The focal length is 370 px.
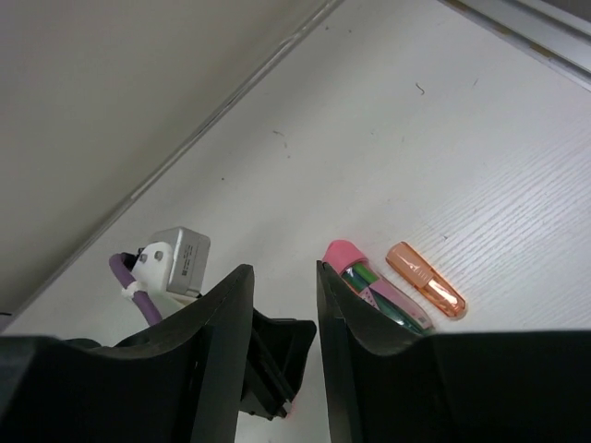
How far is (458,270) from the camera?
328 mm

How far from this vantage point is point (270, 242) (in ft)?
1.494

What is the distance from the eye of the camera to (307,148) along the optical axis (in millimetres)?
476

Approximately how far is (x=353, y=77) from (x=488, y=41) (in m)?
0.158

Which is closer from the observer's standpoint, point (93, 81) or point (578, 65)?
point (578, 65)

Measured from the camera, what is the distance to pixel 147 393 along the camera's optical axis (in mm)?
51

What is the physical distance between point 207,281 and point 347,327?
431 millimetres

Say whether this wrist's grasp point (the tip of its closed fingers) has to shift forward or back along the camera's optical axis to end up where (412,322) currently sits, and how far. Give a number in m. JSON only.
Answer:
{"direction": "forward", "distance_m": 0.147}

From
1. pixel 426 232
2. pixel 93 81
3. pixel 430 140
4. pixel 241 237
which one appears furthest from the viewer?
pixel 93 81

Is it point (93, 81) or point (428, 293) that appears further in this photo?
point (93, 81)

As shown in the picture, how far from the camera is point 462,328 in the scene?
1.017 feet

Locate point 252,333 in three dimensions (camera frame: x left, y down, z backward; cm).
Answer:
(3.1, 7.6, -25.2)

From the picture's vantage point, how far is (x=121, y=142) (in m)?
0.611

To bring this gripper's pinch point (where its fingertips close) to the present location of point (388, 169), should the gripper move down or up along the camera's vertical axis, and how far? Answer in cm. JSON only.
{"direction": "up", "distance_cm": 7.9}

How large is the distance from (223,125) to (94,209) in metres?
0.322

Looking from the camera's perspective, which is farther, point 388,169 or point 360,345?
point 388,169

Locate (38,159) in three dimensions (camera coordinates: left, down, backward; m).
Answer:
(0.408, -0.102, -0.568)

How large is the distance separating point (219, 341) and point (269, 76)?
554mm

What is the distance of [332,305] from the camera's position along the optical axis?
9.9cm

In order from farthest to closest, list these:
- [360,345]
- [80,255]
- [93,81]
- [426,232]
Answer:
[80,255] → [93,81] → [426,232] → [360,345]

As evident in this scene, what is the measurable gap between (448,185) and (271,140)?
0.256m

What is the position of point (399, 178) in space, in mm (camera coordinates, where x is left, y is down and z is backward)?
(-109, -49, -390)

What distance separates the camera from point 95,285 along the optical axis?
634 mm

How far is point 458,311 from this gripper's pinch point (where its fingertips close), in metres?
0.220

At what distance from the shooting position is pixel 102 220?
73.0cm

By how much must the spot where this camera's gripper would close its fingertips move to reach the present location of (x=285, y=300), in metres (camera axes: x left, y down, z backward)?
(0.008, 0.067, -0.264)

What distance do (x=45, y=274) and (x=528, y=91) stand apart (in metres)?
0.915
